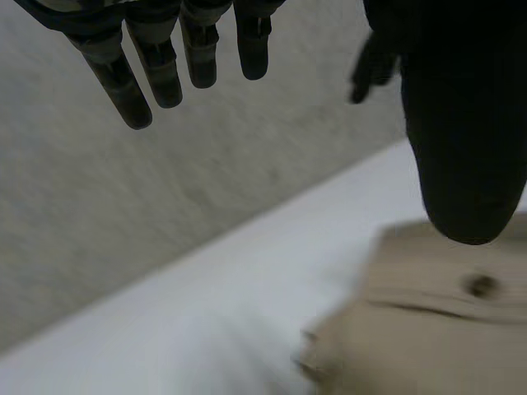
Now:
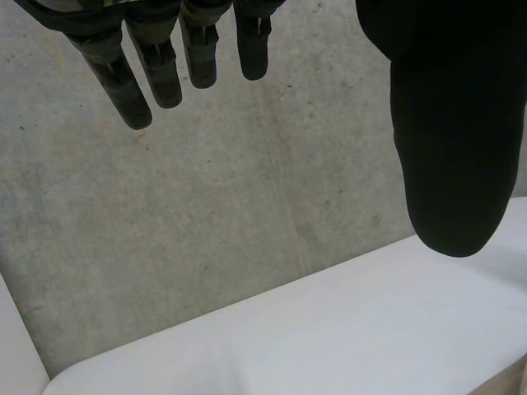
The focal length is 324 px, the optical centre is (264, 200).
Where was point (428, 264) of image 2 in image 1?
[325, 206]
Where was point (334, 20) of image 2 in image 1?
out of view
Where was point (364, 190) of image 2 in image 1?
[254, 143]
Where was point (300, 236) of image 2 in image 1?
[191, 201]
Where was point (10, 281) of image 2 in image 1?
out of view
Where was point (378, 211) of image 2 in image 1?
[273, 164]
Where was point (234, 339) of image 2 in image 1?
[112, 324]
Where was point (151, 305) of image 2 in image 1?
[9, 309]
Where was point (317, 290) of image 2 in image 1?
[213, 254]
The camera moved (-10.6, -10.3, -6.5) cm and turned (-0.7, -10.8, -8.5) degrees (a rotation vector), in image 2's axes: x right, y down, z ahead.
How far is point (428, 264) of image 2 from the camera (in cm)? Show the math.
Same point in image 1: (325, 206)
Lens distortion: small
With the camera's turn undone = (325, 206) rotated by (0.7, 10.8, 8.5) degrees = (390, 216)
Parallax in y = 216 - 264 = -48 px
Pixels from centre = 216 - 200 = 16 px
Depth = (focal length * move down - pixels from centre * move ahead) / parallax = (324 * (-10.3) - 16 * (-6.5)) / (-48) = (-3337.2 - (-104)) / (-48) = -3233.2 / (-48) = 67.4 cm
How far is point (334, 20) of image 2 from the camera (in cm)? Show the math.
Same point in image 1: out of view, so can't triangulate
Estimated depth: about 70.4 cm
